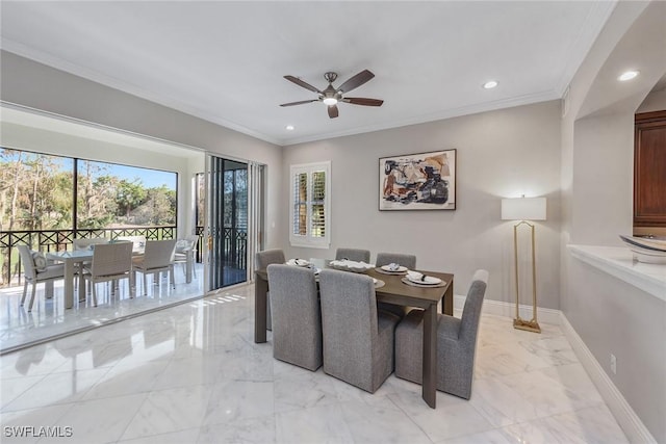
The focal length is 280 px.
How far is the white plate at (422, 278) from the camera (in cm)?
239.5
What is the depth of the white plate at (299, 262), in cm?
297.7
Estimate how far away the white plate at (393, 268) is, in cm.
280.9
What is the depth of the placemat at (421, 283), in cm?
231.2
